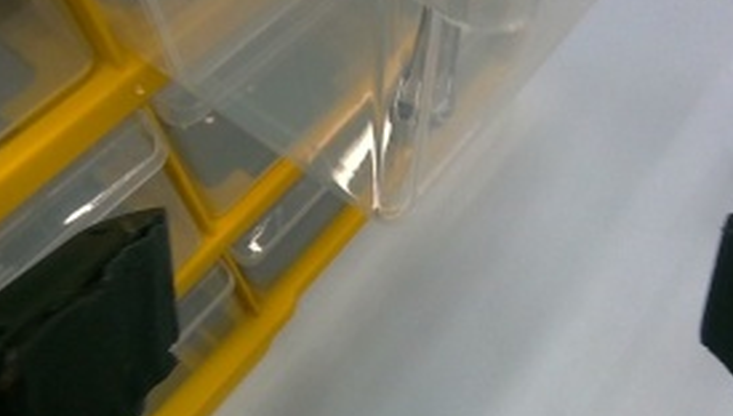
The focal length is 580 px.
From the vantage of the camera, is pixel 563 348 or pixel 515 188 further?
pixel 515 188

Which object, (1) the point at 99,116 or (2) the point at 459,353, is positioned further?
(2) the point at 459,353

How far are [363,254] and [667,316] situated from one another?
0.615 ft

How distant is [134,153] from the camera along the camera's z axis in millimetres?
166

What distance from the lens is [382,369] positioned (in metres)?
0.328

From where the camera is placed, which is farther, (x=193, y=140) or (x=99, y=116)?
(x=193, y=140)

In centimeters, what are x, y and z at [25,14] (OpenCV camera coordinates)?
(-7.6, -4.3, 13.2)

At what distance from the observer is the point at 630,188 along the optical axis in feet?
1.257

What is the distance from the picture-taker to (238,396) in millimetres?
323

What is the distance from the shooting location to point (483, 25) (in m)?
0.066

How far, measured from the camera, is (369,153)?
0.113 metres

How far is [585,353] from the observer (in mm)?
330

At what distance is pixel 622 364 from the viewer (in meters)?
0.326

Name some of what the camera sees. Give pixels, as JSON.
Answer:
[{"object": "pulled-out drawer", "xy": [395, 44]}]

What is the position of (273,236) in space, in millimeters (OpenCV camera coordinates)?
(-42, 13, 263)

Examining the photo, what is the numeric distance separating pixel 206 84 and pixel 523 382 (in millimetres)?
259

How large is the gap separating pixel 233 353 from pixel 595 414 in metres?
0.201

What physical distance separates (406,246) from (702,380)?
188 mm
